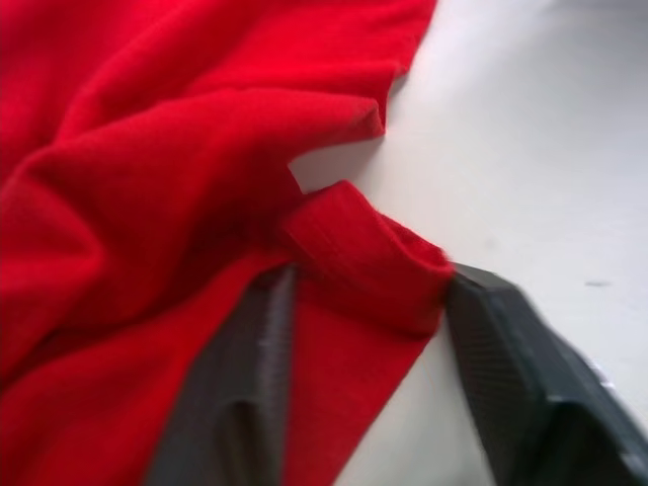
What depth does the camera see point x=369, y=217 at, in centimeters? Digits only.
Answer: 9.0
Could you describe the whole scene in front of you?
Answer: A piece of bright red fabric lies in loose folds across a plain white surface. My two dark gripper fingers reach in from the bottom of the view, on either side of a raised, folded bit of the cloth. The fingers are blurry, and the rest of the white surface is mostly bare apart from a few faint marks.
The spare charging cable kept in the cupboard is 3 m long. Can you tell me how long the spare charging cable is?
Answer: The spare charging cable is 3 m long.
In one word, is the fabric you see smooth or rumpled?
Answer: Rumpled
how far away is the red hem @ x=365, y=258 from the camera in this shot
Answer in centimeters. Digits only.
Answer: 8.8
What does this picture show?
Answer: It shows two dark gripper fingers around a folded part of a red cloth on a white surface.
At what distance from the camera does point x=500, y=242 appear, in centimeters? Digits only.
Answer: 11.3
